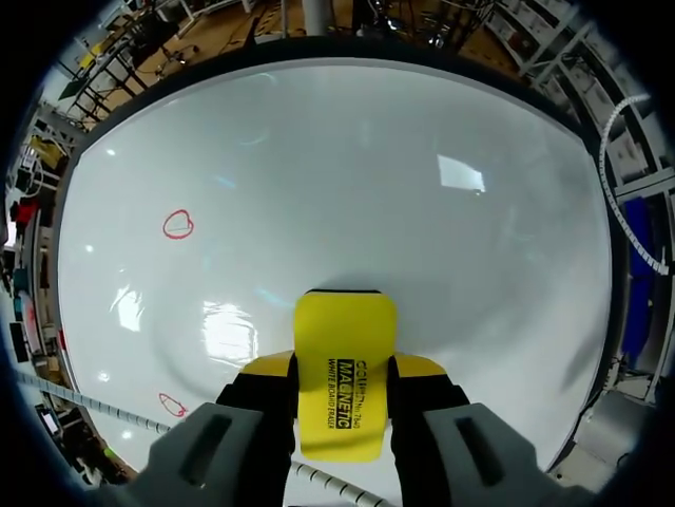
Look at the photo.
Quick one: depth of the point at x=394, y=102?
137 mm

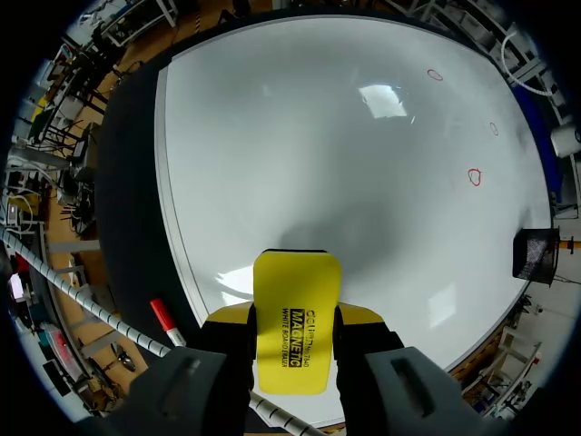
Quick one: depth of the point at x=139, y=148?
161 mm

